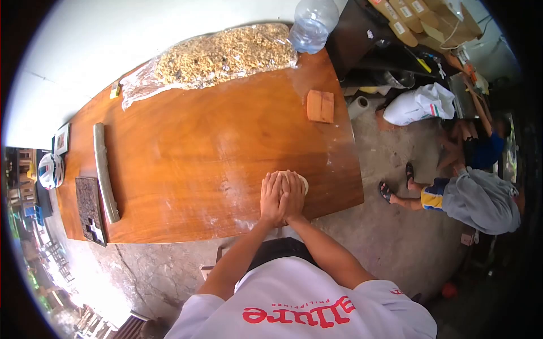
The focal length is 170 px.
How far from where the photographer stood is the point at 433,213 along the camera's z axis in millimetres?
1498

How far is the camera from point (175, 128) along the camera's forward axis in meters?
0.638

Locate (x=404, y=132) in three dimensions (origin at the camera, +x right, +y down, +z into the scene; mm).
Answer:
(1476, -393, 1474)

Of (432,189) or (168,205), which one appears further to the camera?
(432,189)

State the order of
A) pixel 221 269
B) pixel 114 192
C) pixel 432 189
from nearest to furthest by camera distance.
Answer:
pixel 221 269 → pixel 114 192 → pixel 432 189

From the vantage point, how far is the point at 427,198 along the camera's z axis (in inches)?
34.94

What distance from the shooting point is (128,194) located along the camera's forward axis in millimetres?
623

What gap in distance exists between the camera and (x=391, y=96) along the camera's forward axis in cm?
130.8

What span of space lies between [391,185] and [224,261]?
170.6 centimetres

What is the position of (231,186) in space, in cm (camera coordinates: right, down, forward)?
(-14.8, 7.1, 64.5)

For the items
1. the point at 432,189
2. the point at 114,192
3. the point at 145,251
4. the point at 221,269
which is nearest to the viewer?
the point at 221,269

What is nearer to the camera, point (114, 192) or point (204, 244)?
point (114, 192)

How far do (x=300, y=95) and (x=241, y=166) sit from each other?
0.371 meters

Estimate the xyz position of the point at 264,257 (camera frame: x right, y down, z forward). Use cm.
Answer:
(-2.1, 26.5, 47.0)

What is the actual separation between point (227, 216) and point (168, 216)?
27.3 centimetres

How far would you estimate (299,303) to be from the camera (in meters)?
0.236

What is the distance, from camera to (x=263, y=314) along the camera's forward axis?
0.199 m

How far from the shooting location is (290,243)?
1.758 feet

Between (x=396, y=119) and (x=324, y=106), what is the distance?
4.075 feet

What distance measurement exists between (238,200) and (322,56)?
72.6 centimetres

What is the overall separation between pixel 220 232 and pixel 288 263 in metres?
0.334

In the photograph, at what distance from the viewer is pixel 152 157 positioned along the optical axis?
633 mm
